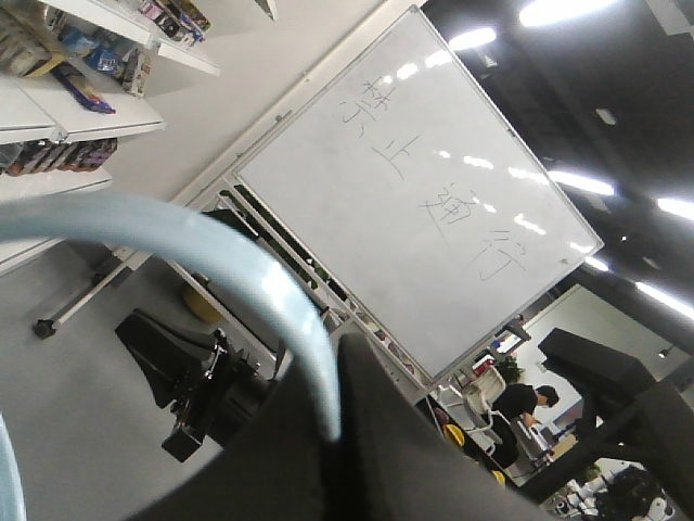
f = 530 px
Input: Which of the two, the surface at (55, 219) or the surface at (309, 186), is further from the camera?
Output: surface at (309, 186)
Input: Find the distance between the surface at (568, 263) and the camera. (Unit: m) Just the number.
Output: 2.10
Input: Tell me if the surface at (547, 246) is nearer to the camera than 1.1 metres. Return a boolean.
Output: false
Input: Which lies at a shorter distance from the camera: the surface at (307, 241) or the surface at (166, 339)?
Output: surface at (166, 339)
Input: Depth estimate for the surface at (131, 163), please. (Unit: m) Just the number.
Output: 2.27
